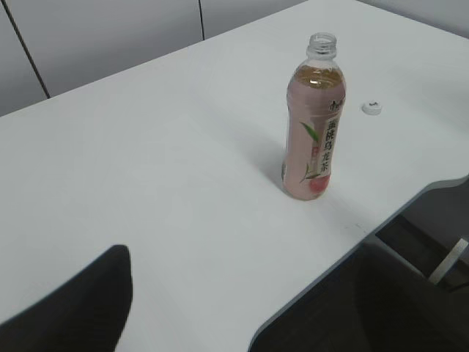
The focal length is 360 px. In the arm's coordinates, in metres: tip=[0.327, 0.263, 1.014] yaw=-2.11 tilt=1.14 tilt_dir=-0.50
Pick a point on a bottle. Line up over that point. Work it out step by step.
Bottle: pixel (314, 132)
Where the gripper would land: below the picture
Error right in the picture: about 0.069 m
Error up in the picture: about 0.241 m
Picture right, in the arm's axes = (cos(yaw), sin(yaw)) = (cos(-2.11), sin(-2.11)) = (-0.513, -0.858)
Picture up, in the arm's axes = (-sin(yaw), cos(yaw)) = (0.858, -0.513)
Move = error right * picture right + error up * picture up = 0.069 * (-0.513, -0.858) + 0.241 * (0.858, -0.513) = (0.171, -0.183) m
Target = tip + move = (0.327, 0.263) + (0.171, -0.183) = (0.498, 0.080) m
Length of the move = sqrt(0.171^2 + (-0.183)^2) = 0.250 m
Lined up before moving (within 0.02 m)? 0.250 >= 0.02, so no
